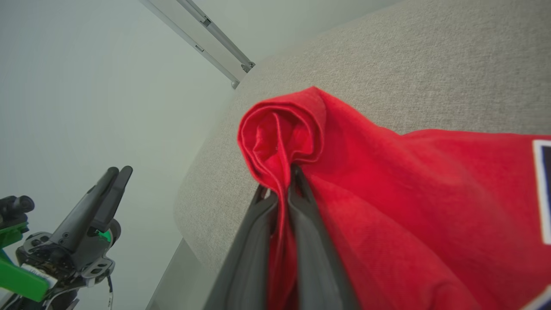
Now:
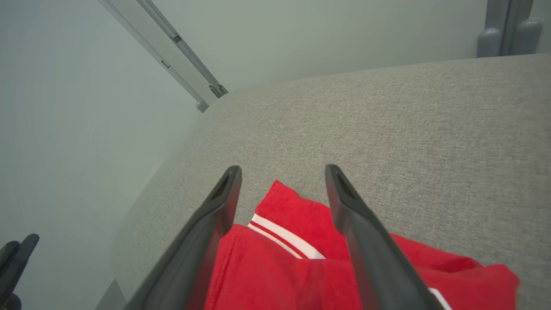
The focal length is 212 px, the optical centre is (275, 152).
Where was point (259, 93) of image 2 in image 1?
[287, 58]
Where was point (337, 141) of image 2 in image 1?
[366, 76]
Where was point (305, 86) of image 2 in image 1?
[331, 38]
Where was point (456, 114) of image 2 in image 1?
[487, 20]
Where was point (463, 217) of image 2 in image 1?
[498, 108]
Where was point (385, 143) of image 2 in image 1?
[413, 64]
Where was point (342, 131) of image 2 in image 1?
[369, 66]
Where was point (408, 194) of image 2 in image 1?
[440, 102]
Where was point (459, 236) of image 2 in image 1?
[494, 125]
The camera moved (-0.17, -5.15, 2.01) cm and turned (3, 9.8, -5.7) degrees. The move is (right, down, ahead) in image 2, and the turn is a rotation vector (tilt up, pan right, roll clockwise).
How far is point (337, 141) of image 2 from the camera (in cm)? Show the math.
Same point in image 1: (366, 76)
Lens distortion: small
With the camera's turn undone = (366, 76) rotated by (-3, -9.8, 5.7) degrees = (331, 99)
Parallax in y = 99 - 141 = -42 px
Pixels from centre = 99 - 152 = -53 px
Depth = (focal length * move down - pixels from centre * move ahead) / parallax = (212 * (-5.15) - (-53) * 2.01) / (-42) = (-1091.8 - (-106.53)) / (-42) = -985.27 / (-42) = 23.5 cm
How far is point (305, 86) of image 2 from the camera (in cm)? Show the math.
Same point in image 1: (331, 38)
Lens distortion: small
With the camera's turn undone = (331, 38) rotated by (-3, -9.8, 5.7) degrees = (302, 59)
Parallax in y = 59 - 86 = -27 px
Pixels from centre = 59 - 152 = -93 px
Depth = (focal length * move down - pixels from centre * move ahead) / parallax = (212 * (-5.15) - (-93) * 2.01) / (-27) = (-1091.8 - (-186.93)) / (-27) = -904.87 / (-27) = 33.5 cm
